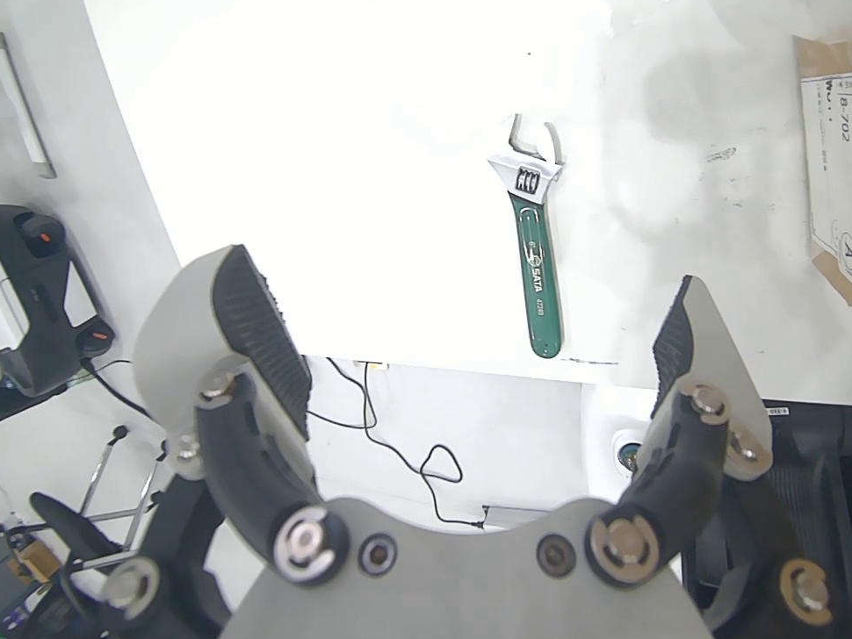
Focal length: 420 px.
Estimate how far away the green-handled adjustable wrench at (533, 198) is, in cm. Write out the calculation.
Real size ≈ 12.9 cm
Endpoints: (515, 115), (561, 321)
Size in pixels = sqrt((561 - 515)^2 + (321 - 115)^2) = 211 px
Distance from the camera = focal length * real size / size in pixels = 420 * 12.9 / 211 = 25.7 cm
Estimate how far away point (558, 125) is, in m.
0.227
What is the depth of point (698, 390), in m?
0.091
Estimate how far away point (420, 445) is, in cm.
126.8
